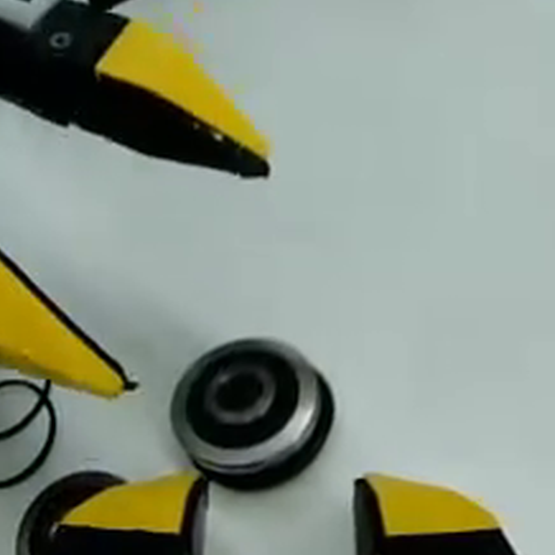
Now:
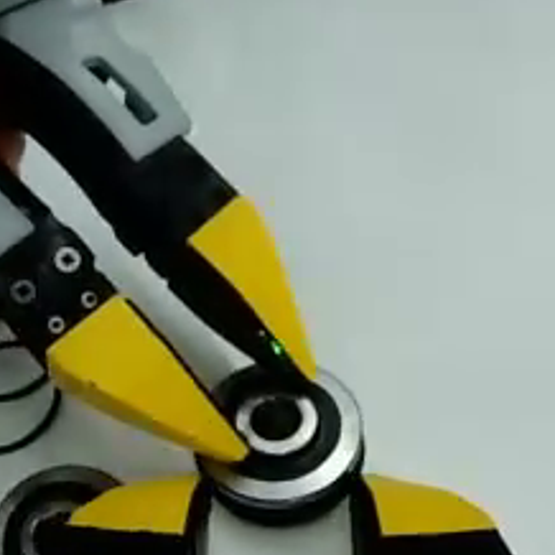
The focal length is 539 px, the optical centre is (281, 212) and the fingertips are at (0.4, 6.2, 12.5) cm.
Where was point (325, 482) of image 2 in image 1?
[292, 439]
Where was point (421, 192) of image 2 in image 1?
[350, 159]
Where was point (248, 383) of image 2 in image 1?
[210, 365]
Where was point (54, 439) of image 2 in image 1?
[56, 456]
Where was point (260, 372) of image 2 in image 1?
[220, 354]
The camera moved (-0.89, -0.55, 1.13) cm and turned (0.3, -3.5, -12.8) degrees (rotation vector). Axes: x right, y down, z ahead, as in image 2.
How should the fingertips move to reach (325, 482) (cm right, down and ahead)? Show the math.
Match in image 1: (292, 439)
Lens distortion: too large to triangulate
Depth by eye ≈ 11.1 cm
Right of the camera ≈ 1.0 cm
Down from the camera ≈ 6.1 cm
Offset = (right, down, depth) - fingertips = (1.0, 6.1, 11.1) - (0.4, 6.2, 12.5) = (0.6, -0.1, -1.4) cm
Is that point where the fingertips would close? yes
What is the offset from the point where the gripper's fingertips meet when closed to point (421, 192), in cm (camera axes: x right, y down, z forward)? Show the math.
Match in image 1: (350, 159)
Lens distortion: too large to triangulate
Depth by eye ≈ 22.8 cm
Right of the camera = (x - centre x) * depth / focal length = (421 - 281) * 22.8 / 539 = 5.9 cm
Down from the camera = (y - centre y) * depth / focal length = (192 - 212) * 22.8 / 539 = -0.8 cm
Offset = (right, down, depth) - fingertips = (5.9, -0.8, 22.8) - (0.4, 6.2, 12.5) = (5.5, -7.0, 10.3) cm
Is that point where the fingertips would close? no
